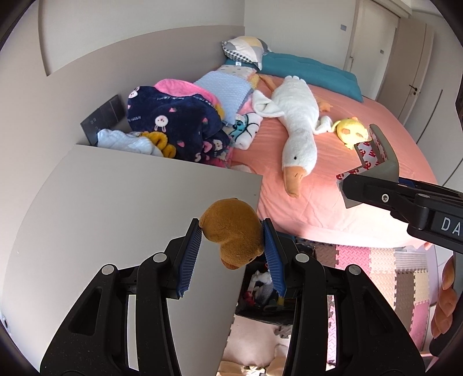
Is the brown plush toy seen at (230, 224)'s pixel column index in the image higher than the yellow chick plush seen at (351, 131)'s?

no

To set a cup at the far left of the pair in the image, next to which object should it go, the yellow chick plush seen at (351, 131) or the brown plush toy seen at (230, 224)?

the brown plush toy

If a portrait-mode effect kept the foreground crisp and blurred the background, which of the brown plush toy seen at (230, 224) or the yellow chick plush seen at (351, 131) would end up sharper?

the brown plush toy

If y increases upward from the bottom of the image, is the y of the brown plush toy seen at (230, 224) minus the y of the yellow chick plush seen at (351, 131) positive or negative?

negative

